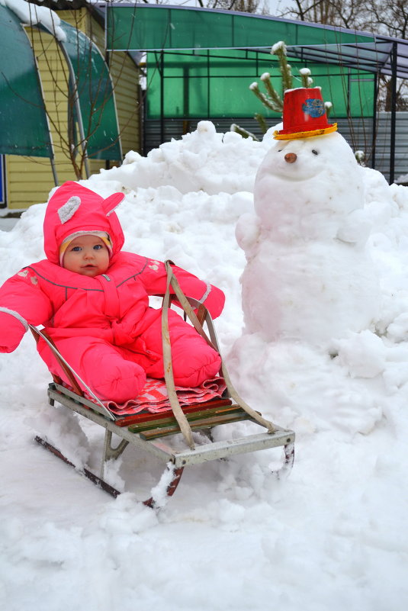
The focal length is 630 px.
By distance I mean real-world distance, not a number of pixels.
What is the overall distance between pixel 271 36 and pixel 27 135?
4.70m

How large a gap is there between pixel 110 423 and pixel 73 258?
1.05 m

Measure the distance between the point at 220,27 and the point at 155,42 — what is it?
1191 mm

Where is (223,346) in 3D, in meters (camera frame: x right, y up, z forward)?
(0.13, -0.27, 4.12)

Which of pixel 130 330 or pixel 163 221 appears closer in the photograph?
pixel 130 330

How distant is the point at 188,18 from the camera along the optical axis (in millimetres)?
11039

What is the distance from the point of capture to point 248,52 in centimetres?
1313

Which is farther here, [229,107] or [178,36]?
[229,107]

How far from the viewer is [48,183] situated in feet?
41.4

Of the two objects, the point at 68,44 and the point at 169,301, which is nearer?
the point at 169,301

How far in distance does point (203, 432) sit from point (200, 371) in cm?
41

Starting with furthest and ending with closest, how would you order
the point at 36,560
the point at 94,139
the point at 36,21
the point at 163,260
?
the point at 94,139 → the point at 36,21 → the point at 163,260 → the point at 36,560

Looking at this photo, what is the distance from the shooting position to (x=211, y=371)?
3.13 m

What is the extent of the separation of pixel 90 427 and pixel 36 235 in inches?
106

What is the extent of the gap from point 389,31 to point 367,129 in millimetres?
9753

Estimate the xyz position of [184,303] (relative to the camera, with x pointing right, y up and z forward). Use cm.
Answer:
(-10, 1, 320)

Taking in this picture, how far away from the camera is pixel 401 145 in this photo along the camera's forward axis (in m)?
14.3

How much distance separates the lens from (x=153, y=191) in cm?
625

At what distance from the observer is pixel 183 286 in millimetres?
3494

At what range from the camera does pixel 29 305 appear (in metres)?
3.14

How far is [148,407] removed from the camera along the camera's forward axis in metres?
2.88

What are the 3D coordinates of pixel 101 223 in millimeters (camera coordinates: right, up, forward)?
(-564, 447, 3430)

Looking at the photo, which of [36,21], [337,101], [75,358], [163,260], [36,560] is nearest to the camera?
[36,560]
